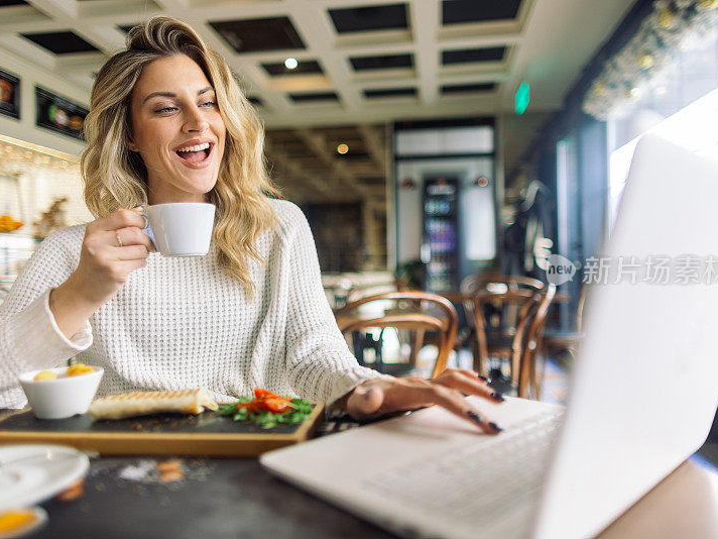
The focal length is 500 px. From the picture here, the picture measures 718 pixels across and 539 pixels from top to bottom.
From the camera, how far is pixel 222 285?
112cm

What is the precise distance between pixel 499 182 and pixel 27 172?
18.8 ft

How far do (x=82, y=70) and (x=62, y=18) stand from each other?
3.63 ft

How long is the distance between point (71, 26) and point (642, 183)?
5394mm

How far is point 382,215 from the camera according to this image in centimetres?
1056

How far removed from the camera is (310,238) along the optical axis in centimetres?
124

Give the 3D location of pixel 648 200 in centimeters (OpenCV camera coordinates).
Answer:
(19, -5, 33)

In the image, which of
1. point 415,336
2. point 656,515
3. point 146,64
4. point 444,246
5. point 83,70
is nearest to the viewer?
point 656,515

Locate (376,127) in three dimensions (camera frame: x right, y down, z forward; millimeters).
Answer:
(272, -2173, 7642)

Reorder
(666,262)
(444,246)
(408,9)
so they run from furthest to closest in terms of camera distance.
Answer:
(444,246) → (408,9) → (666,262)

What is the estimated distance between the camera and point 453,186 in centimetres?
772

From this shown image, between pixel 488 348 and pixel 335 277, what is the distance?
4357mm

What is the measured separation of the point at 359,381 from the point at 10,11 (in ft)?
17.1

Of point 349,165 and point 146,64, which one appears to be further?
point 349,165

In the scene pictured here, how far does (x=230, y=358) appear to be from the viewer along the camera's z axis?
1.10m

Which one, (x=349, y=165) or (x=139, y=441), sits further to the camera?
(x=349, y=165)

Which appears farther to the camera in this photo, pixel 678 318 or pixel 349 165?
pixel 349 165

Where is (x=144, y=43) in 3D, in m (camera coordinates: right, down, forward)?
(-0.49, -0.52, 1.15)

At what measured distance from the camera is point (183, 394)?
2.32ft

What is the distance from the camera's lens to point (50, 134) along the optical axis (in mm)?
5325

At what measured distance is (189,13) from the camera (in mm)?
4287

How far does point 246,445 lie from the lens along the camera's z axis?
565mm

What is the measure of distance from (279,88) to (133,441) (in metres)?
6.14
